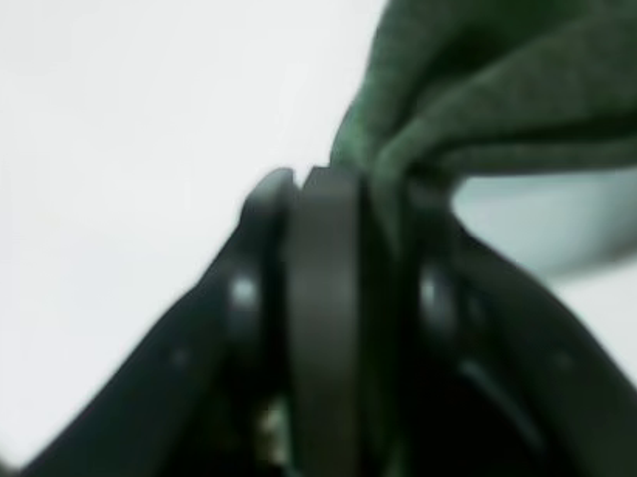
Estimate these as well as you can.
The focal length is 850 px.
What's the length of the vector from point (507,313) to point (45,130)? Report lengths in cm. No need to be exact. 17 cm
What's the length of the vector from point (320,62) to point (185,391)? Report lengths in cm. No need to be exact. 12 cm
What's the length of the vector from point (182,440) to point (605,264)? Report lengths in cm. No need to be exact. 9 cm
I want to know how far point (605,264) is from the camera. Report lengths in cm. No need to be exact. 14 cm
